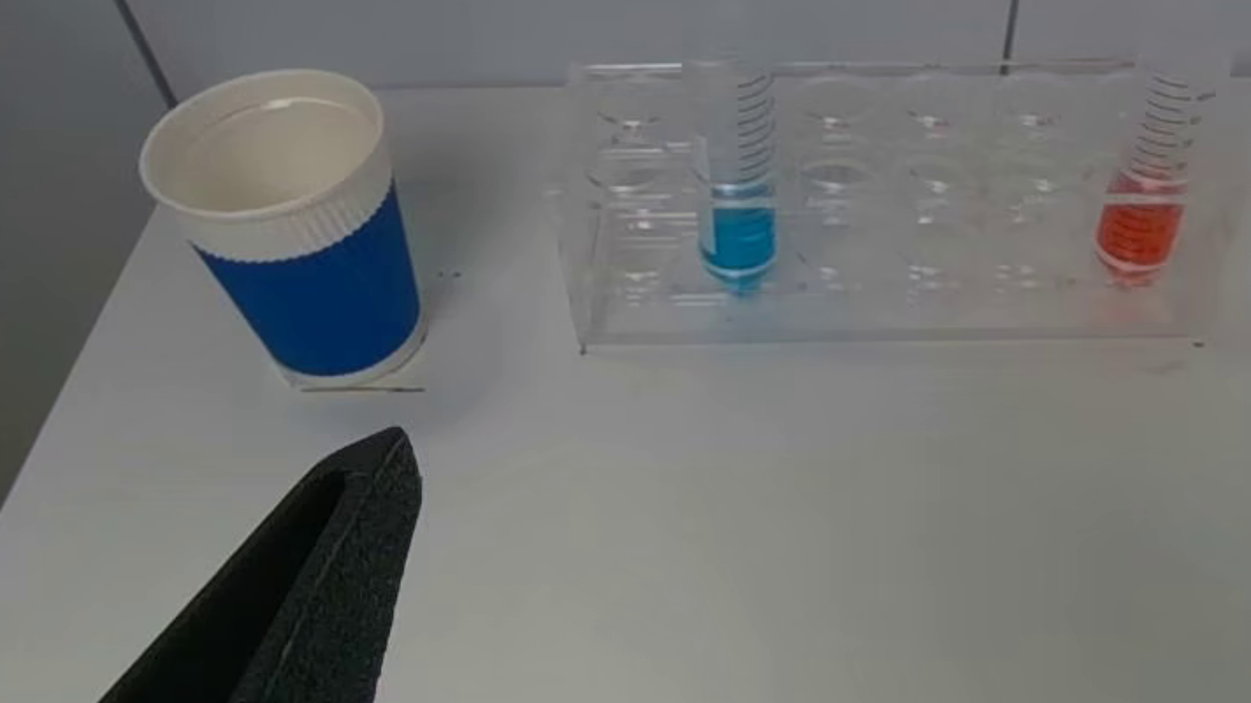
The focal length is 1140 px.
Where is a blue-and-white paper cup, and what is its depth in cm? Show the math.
Pixel: (267, 167)
Edges: (248, 77), (310, 383)
Apparent span = sqrt((310 - 248)^2 + (383 - 77)^2) = 312 px
Real span: about 11.2 cm
Depth = focal length * real span / apparent span = 1140 * 11.2 / 312 = 40.9 cm
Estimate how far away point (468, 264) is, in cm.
49.5
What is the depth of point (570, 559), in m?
0.393
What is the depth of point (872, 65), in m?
0.547
